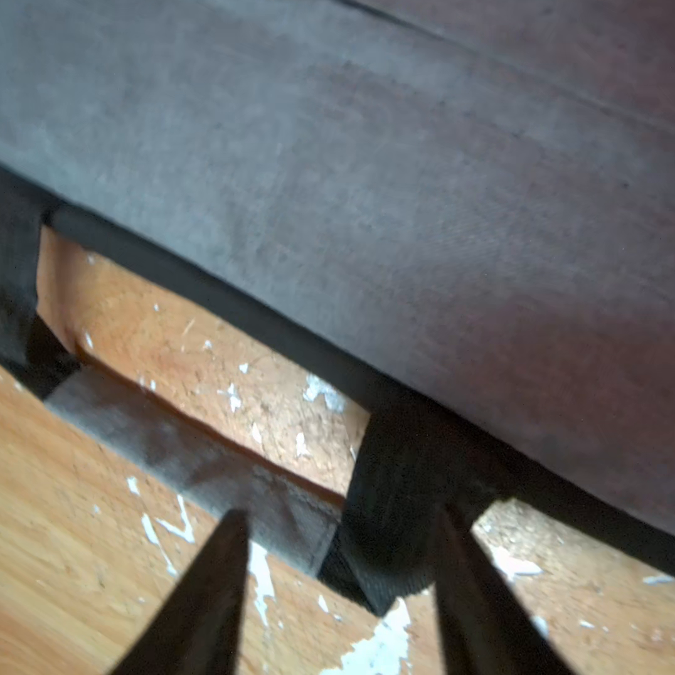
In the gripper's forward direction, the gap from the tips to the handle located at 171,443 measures 4 cm.
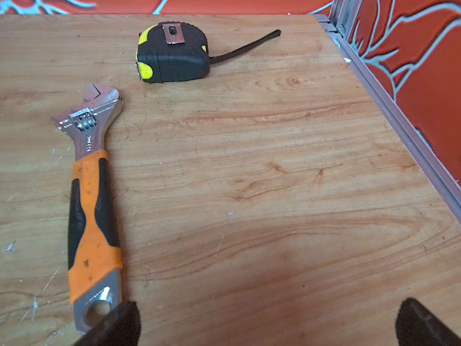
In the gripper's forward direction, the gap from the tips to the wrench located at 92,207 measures 9 cm.
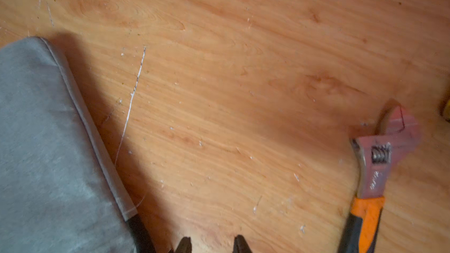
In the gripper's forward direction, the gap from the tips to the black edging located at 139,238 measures 6 cm.
